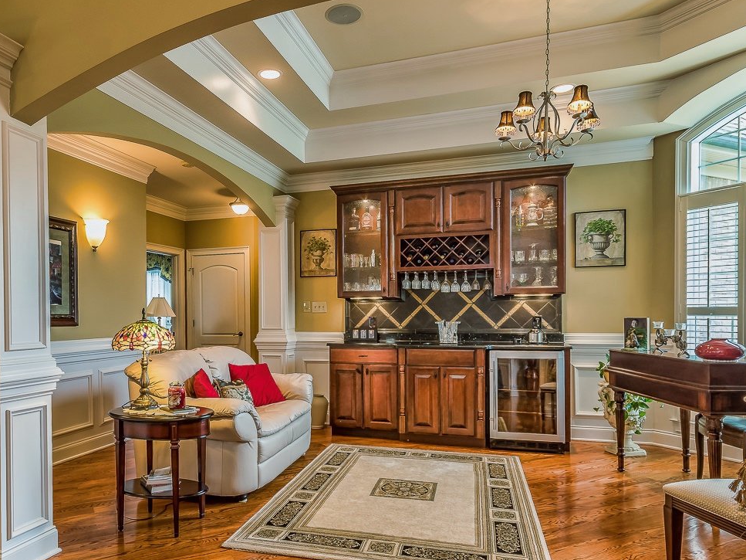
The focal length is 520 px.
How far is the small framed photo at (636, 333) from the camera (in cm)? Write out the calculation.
Edges: (636, 316), (636, 350)
Actual size ≈ 25.3 cm
Size in the image = 350 − 316 = 34 px
Depth = focal length × actual size / size in the image = 520 × 25.3 / 34 = 386.9 cm
